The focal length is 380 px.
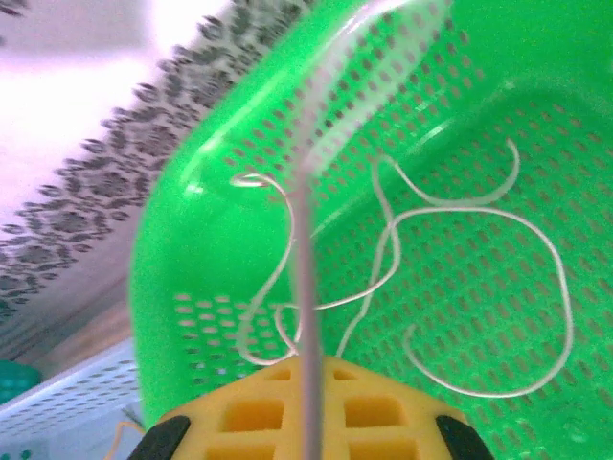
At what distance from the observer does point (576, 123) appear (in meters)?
0.18

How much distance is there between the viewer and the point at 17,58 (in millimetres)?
203

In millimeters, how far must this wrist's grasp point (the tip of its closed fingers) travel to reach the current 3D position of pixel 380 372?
117

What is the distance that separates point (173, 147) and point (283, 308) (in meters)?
0.15

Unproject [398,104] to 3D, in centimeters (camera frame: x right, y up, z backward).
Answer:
(4.9, 6.8, -19.8)

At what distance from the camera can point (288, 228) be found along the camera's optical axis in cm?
23.7

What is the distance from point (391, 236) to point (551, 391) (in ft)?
0.34

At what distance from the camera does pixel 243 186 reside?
208mm

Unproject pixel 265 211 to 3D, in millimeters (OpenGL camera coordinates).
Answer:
(-24, 13, -223)

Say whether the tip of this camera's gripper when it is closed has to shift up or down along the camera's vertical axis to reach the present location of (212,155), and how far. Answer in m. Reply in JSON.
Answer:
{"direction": "up", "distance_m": 0.075}

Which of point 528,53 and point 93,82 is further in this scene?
point 93,82

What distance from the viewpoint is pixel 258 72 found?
17.5cm

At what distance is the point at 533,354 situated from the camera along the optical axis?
0.16m

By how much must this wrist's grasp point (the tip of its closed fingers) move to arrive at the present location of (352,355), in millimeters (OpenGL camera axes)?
(25, -32, -116)

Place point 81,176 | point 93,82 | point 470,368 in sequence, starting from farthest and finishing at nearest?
point 81,176 → point 93,82 → point 470,368

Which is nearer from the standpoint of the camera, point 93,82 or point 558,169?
point 558,169

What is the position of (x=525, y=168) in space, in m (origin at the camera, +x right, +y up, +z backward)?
(0.109, 0.033, -0.186)

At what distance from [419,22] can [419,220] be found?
98 millimetres

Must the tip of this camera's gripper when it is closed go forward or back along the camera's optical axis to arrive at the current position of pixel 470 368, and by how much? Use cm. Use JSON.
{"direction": "forward", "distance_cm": 8.1}

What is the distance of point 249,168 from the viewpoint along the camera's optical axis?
0.20 meters

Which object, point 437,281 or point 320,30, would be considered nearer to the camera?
point 320,30

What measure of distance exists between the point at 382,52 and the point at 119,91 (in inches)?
6.46

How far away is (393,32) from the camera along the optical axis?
6.59 inches

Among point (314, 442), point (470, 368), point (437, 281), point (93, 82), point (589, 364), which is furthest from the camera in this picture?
point (93, 82)

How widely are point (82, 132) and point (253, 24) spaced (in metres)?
0.14

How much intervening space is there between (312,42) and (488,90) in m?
0.10

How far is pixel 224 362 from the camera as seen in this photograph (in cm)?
18.4
